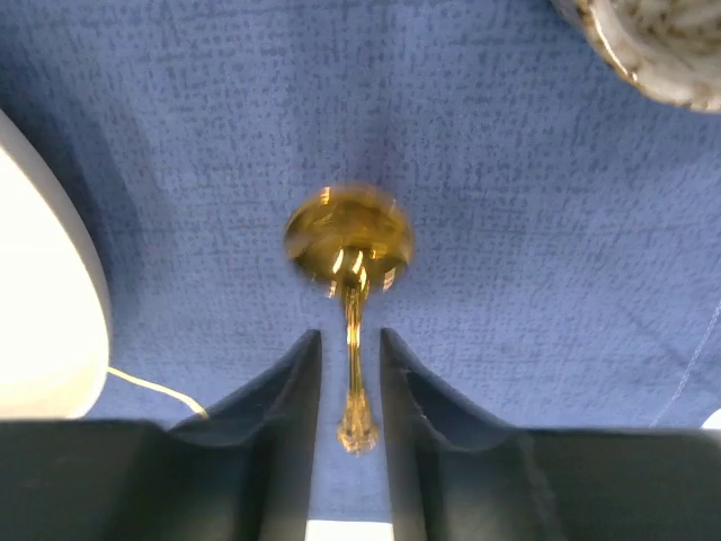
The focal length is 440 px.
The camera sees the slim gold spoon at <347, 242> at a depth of 12.7 centimetres.
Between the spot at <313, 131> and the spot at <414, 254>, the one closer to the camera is the spot at <313, 131>.
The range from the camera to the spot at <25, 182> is 10.8 centimetres.
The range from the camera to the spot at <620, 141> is 11.6 centimetres.
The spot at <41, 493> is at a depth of 3.0 centimetres.
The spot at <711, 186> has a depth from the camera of 12.2 centimetres.
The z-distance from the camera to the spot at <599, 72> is 10.6 centimetres.
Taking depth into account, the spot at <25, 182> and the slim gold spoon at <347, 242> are 8.3 centimetres apart.
